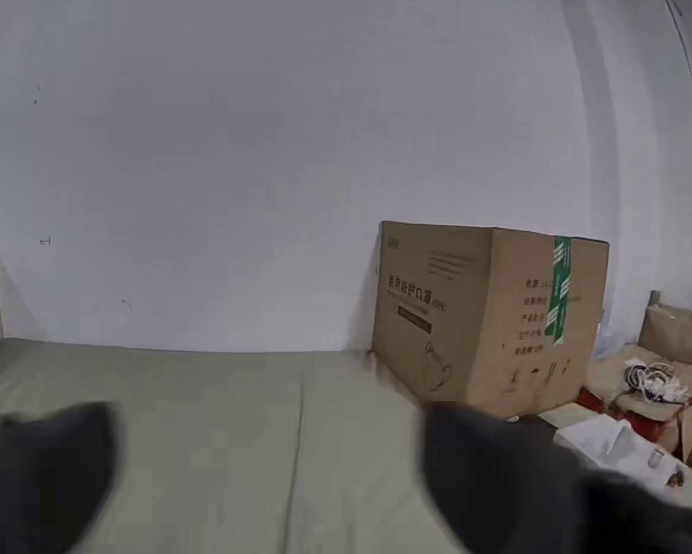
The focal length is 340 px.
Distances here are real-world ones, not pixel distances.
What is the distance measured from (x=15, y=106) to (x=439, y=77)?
169.4cm

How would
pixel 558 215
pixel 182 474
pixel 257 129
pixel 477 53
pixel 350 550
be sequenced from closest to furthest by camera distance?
1. pixel 350 550
2. pixel 182 474
3. pixel 257 129
4. pixel 477 53
5. pixel 558 215

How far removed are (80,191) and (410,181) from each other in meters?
1.21

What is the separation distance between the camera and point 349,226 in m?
1.21

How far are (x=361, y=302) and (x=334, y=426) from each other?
589 mm

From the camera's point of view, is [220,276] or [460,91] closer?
[220,276]

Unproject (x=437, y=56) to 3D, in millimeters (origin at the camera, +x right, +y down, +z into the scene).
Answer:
(426, -884, 1186)

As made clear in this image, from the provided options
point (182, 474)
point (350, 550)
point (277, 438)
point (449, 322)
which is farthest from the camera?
point (449, 322)

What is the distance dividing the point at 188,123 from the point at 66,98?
19.62 inches

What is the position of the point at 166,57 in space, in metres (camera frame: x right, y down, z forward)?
(-0.589, -0.780, 0.892)

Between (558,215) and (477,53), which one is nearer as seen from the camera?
(477,53)

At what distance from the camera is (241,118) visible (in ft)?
3.36

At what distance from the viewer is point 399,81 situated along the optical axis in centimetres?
116.3

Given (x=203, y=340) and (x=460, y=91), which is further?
(x=460, y=91)

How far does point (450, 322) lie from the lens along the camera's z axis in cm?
84.6

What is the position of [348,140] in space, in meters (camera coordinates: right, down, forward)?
(0.023, -0.486, 1.151)

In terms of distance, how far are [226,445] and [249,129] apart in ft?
3.16

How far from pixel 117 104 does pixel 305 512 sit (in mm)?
1290

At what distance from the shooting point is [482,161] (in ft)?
4.31

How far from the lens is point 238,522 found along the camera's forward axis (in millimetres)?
428

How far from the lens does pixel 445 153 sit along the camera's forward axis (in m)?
1.26

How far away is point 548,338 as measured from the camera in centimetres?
80.5

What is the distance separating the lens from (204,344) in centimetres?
111.5
